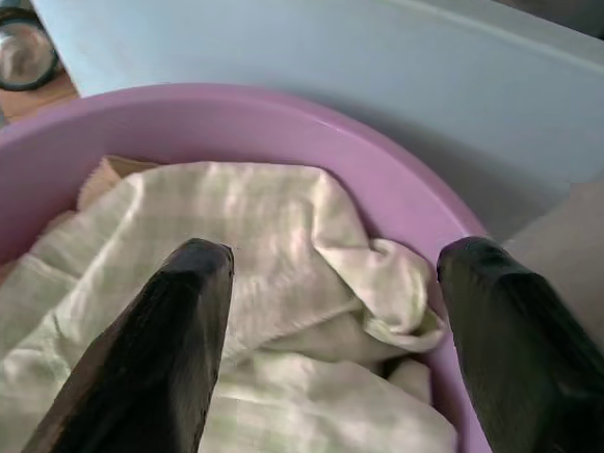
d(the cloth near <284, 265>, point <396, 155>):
9 centimetres
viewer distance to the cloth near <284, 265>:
24 centimetres
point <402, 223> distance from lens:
23 centimetres
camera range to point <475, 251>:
9 centimetres
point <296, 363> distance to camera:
20 centimetres
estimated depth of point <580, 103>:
20 centimetres
